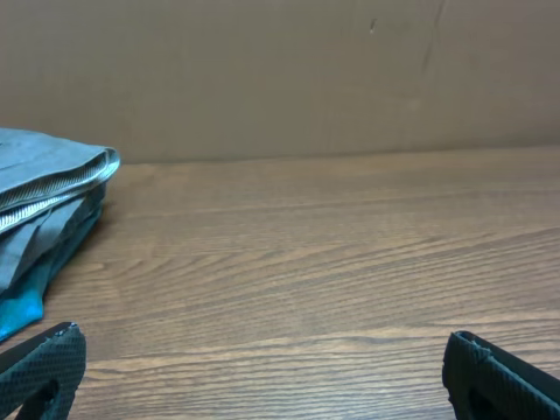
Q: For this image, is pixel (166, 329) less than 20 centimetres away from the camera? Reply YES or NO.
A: NO
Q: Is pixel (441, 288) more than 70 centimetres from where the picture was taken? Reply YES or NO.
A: NO
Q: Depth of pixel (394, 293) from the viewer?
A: Pixel (394, 293) sits about 35.9 centimetres away.
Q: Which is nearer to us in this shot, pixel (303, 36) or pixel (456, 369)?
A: Going with pixel (456, 369).
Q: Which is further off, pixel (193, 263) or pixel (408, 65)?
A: That's pixel (408, 65).
